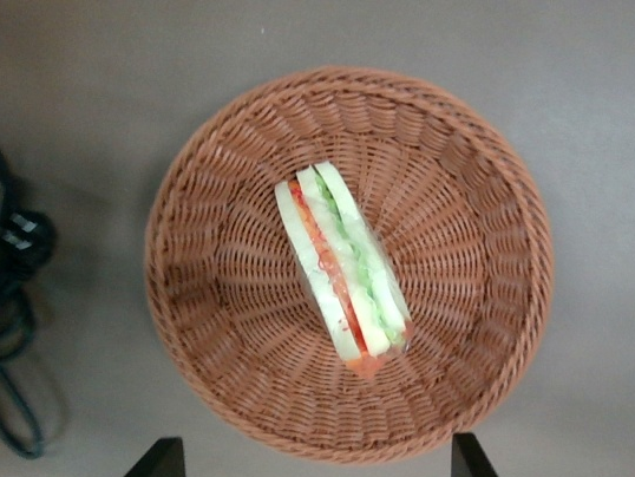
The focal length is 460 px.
Prompt: If a robot planned a grasp for the sandwich assuming it was the size of the basket near (449, 197), would it underestimate or overestimate the object's width?
Response: overestimate

Prompt: Would the basket near (449, 197) be on the right or left hand side of a person facing the camera head-on?
Response: left

Prompt: Suppose another picture is butted against this photo's left edge. Is the basket near (449, 197) nearer that shared border than the opposite edge?
Response: no

Prompt: Which item needs only a narrow doorway for the arm to carry it through, the basket near (449, 197) or the sandwich?
Response: the sandwich

